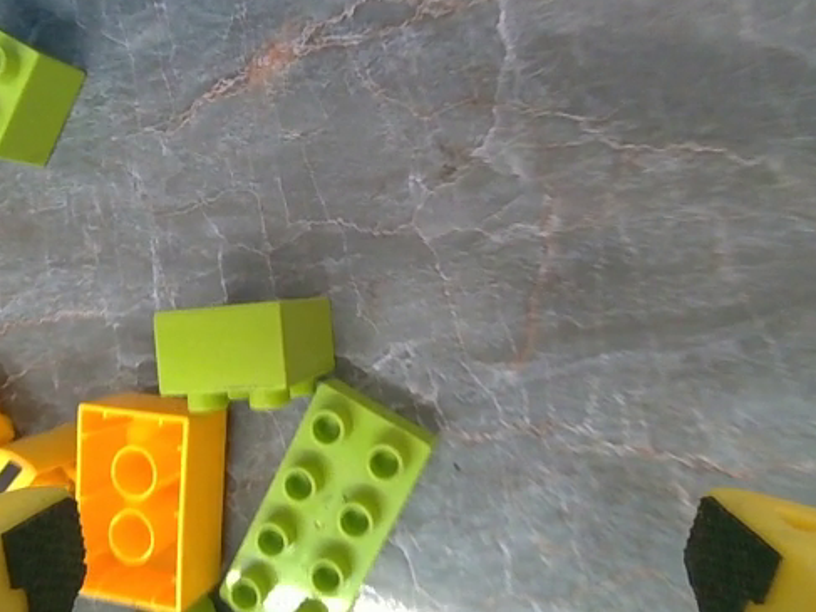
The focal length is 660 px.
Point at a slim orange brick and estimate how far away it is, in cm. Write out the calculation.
Pixel: (149, 456)
Endpoints: (146, 610), (153, 395)
Size in the image = sqrt((153 - 146)^2 + (610 - 395)^2) = 215 px
Physical size: about 5.1 cm
Depth = focal length * physical size / size in the image = 660 * 5.1 / 215 = 15.7 cm
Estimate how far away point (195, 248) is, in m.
0.18
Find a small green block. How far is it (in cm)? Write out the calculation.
Pixel: (347, 477)
Endpoints: (268, 492), (380, 549)
Size in the image = sqrt((380 - 268)^2 + (549 - 492)^2) = 126 px
Physical size: about 3.1 cm
Depth = focal length * physical size / size in the image = 660 * 3.1 / 126 = 16.2 cm
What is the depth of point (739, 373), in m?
0.14
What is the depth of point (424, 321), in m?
0.16
